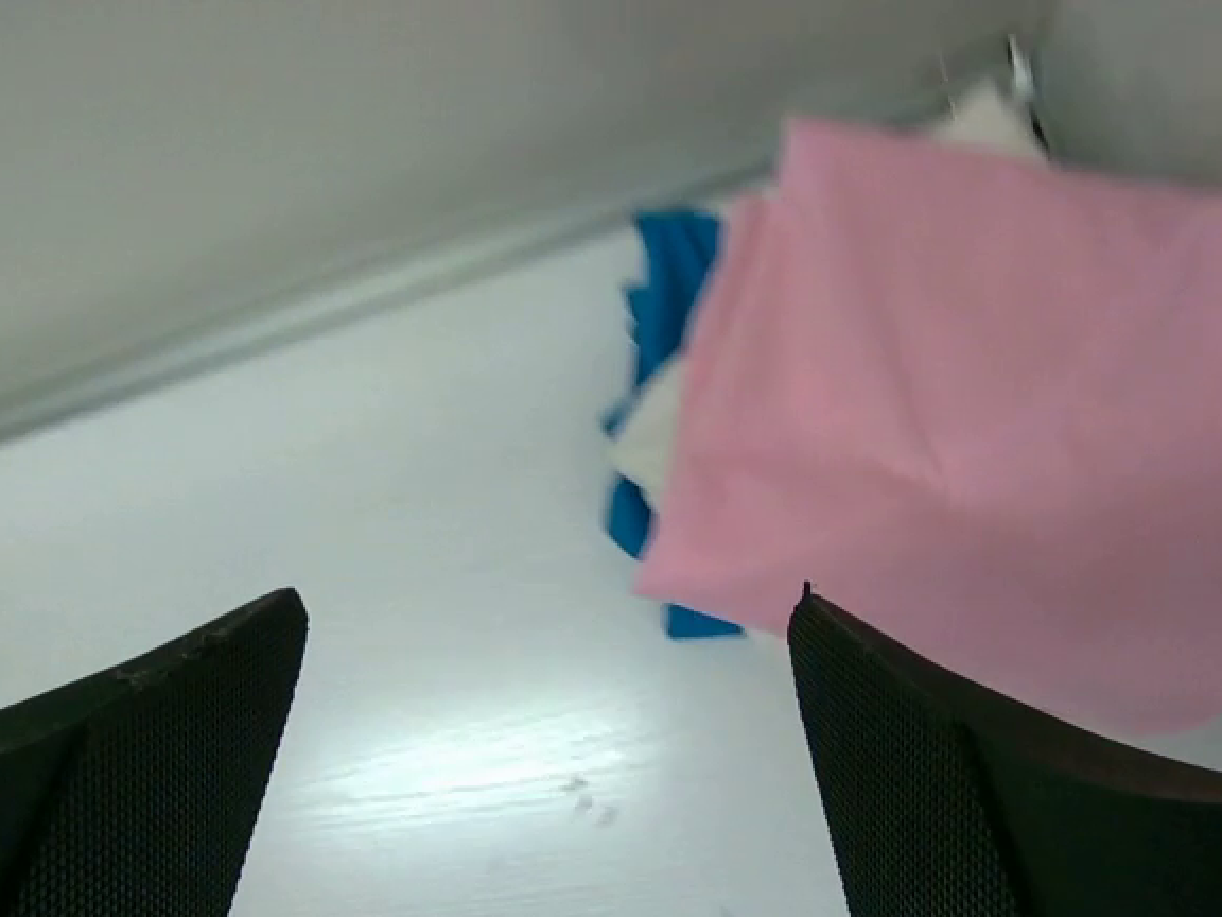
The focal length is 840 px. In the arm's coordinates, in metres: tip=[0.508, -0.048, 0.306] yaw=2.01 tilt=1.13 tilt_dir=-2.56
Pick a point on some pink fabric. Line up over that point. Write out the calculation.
Pink fabric: at (962, 412)
Where the gripper would land: (743, 675)
Offset right in the picture ≈ 0.100 m
Offset up in the picture ≈ 0.092 m
Picture right, in the arm's axes = (cos(yaw), sin(yaw)) = (cos(2.01), sin(2.01)) = (-0.425, 0.905)
Picture up, in the arm's axes = (-sin(yaw), cos(yaw)) = (-0.905, -0.425)
Move = offset right * picture right + offset up * picture up = 0.100 * (-0.425, 0.905) + 0.092 * (-0.905, -0.425) = (-0.126, 0.051) m
Goal = tip + move = (0.508, -0.048) + (-0.126, 0.051) = (0.382, 0.003) m
Length of the move = sqrt((-0.126)^2 + 0.051^2) = 0.136 m
Lined up before the move (within 0.02 m)? 0.136 >= 0.02, so no
